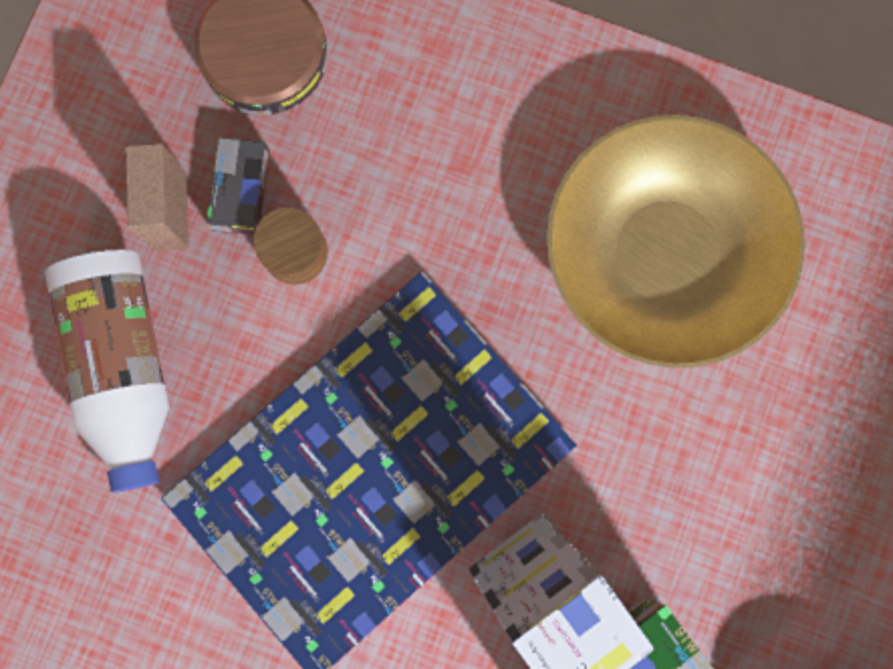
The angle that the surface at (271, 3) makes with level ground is 0 deg.
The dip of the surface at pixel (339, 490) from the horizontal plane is 0 deg.
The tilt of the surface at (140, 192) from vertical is 90 deg.
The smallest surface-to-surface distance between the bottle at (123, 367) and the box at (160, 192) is 0.8 centimeters.
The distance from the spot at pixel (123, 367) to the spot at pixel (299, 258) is 12.6 centimeters.
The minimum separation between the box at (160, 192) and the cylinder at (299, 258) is 4.8 centimeters.
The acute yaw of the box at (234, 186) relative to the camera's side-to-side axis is 84 deg.
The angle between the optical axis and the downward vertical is 7 deg.
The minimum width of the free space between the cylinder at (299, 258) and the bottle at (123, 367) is 7.4 centimeters.
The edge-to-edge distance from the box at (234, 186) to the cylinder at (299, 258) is 0.5 centimeters.
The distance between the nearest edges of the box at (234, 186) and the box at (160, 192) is 1.6 centimeters.
